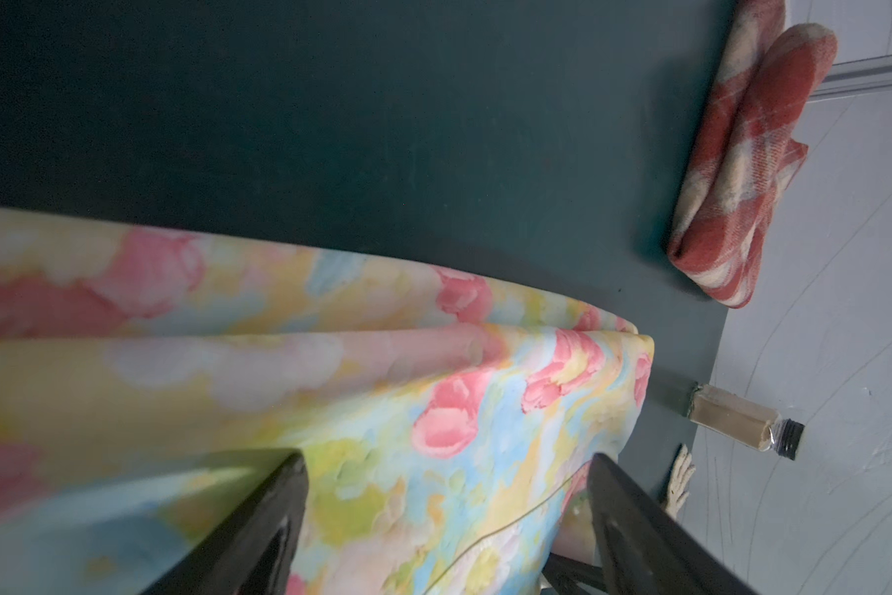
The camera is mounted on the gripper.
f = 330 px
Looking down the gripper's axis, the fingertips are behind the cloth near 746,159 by 0.201 m.
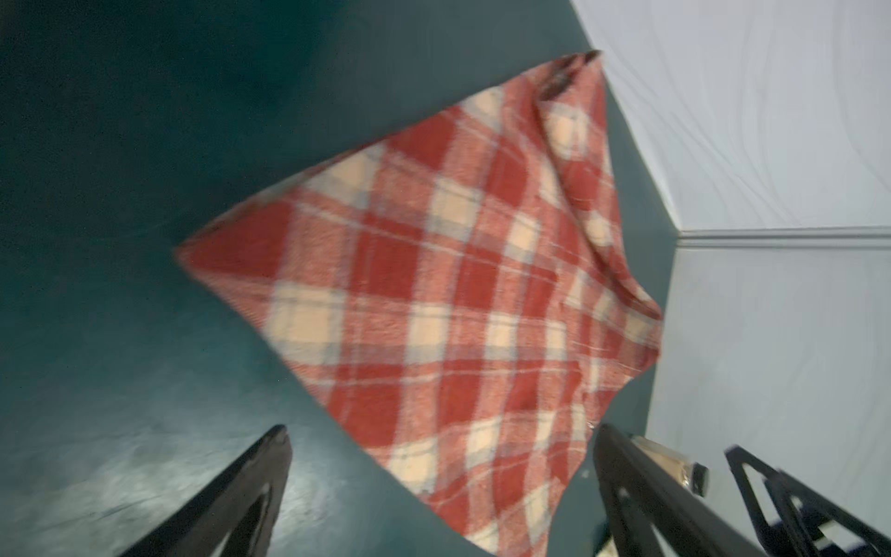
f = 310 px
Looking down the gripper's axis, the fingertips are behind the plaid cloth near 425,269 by 0.148 m.
